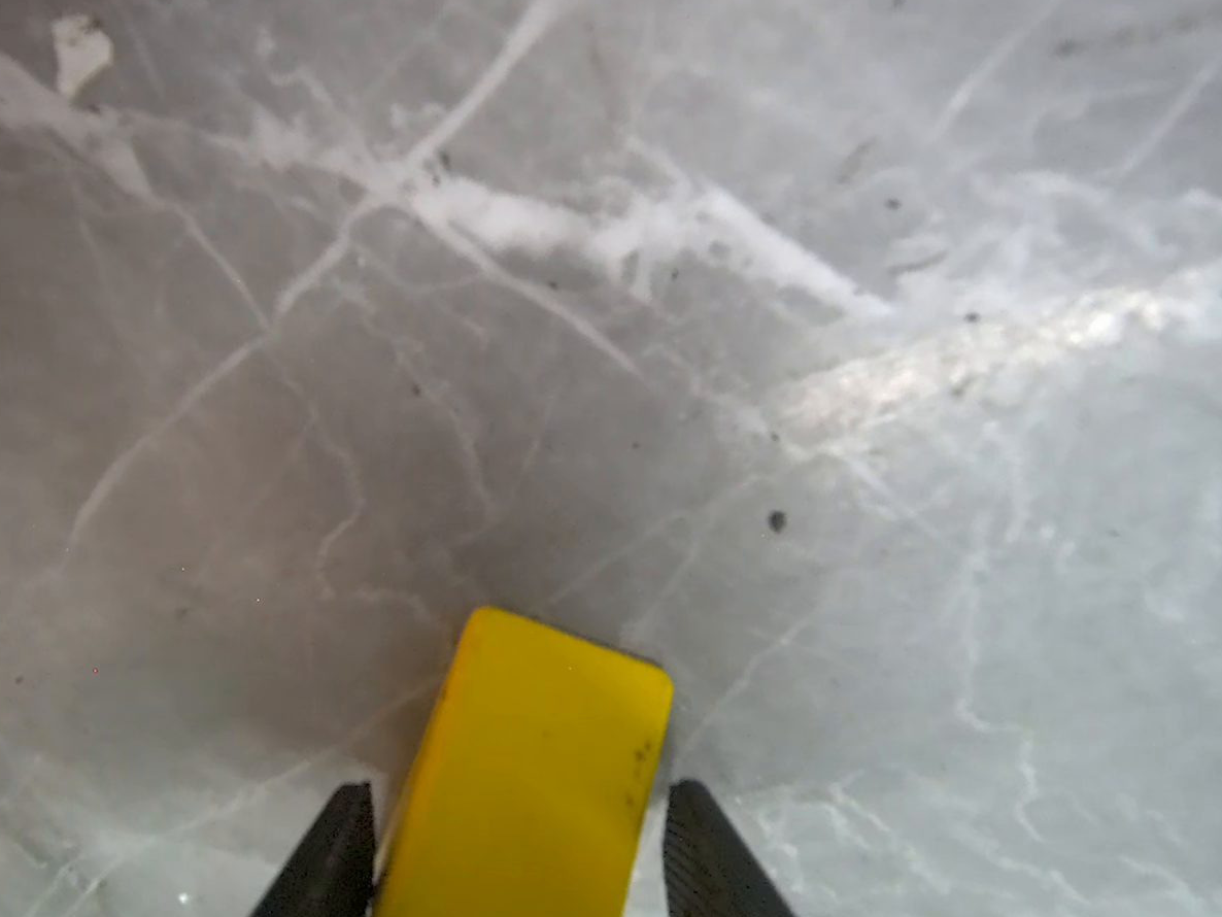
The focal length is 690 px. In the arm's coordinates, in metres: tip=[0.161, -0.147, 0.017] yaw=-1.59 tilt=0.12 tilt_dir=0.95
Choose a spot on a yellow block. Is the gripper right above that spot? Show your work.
Yellow block: at (514, 842)
Where the gripper would land: (515, 831)
Error right in the picture ≈ 0.001 m
Error up in the picture ≈ 0.007 m
Picture right, in the arm's axes = (cos(yaw), sin(yaw)) = (cos(-1.59), sin(-1.59)) = (-0.019, -1.000)
Picture up, in the arm's axes = (-sin(yaw), cos(yaw)) = (1.000, -0.019)
Move = error right * picture right + error up * picture up = 0.001 * (-0.019, -1.000) + 0.007 * (1.000, -0.019) = (0.007, -0.001) m
New position = tip + move = (0.161, -0.147) + (0.007, -0.001) = (0.168, -0.148) m
Distance to move = sqrt(0.007^2 + (-0.001)^2) = 0.007 m
Lined up (within 0.02 m)? 0.007 < 0.02, so yes
